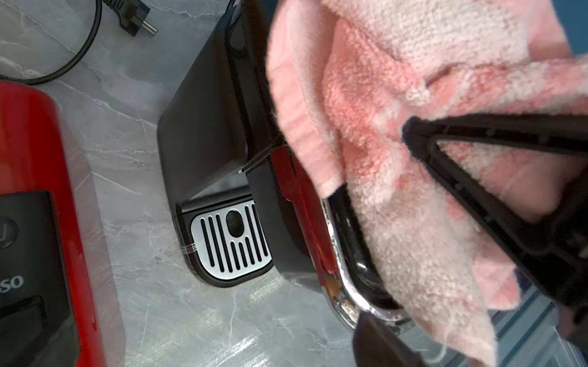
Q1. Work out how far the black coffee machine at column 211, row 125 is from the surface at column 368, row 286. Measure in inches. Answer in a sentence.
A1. The 3D distance between the black coffee machine at column 211, row 125 and the surface at column 368, row 286 comes to 5.4 inches.

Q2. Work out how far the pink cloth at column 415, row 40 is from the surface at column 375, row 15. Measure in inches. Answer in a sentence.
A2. The 3D distance between the pink cloth at column 415, row 40 and the surface at column 375, row 15 comes to 0.6 inches.

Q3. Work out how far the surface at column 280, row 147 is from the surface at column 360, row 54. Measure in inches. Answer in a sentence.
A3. The 3D distance between the surface at column 280, row 147 and the surface at column 360, row 54 comes to 2.4 inches.

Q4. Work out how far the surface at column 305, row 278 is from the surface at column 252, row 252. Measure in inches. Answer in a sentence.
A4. The 3D distance between the surface at column 305, row 278 and the surface at column 252, row 252 comes to 6.9 inches.

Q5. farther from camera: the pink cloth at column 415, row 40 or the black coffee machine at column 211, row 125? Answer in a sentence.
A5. Between the pink cloth at column 415, row 40 and the black coffee machine at column 211, row 125, the greater distance from the camera belongs to the black coffee machine.

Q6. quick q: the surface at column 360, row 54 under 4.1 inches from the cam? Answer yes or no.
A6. No.

